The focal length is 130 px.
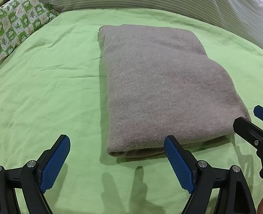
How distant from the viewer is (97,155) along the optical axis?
0.164m

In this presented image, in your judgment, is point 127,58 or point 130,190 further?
point 127,58

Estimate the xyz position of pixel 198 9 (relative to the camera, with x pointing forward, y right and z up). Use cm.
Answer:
(34.1, 26.1, 34.4)

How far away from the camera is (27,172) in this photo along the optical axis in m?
0.055

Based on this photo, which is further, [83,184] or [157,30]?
[157,30]

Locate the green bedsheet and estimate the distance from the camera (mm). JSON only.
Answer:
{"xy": [33, 106], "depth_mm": 193}

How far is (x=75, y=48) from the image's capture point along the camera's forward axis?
285mm

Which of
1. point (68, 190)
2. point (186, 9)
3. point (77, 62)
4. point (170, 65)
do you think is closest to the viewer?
point (68, 190)

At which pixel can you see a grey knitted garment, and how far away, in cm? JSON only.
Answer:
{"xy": [158, 86], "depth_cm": 16.7}

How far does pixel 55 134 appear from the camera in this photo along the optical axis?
0.173m

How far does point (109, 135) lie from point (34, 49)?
1.129 feet

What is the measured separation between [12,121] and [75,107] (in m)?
0.132

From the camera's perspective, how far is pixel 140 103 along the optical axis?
0.155 m

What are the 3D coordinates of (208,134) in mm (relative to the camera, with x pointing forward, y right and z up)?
(148, 100, -36)

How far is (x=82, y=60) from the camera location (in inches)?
10.36

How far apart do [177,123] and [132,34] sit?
0.673ft

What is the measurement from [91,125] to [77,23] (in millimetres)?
347

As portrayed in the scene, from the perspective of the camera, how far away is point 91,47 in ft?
0.948

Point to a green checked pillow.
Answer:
(7, 28)

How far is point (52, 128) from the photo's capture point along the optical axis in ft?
0.581
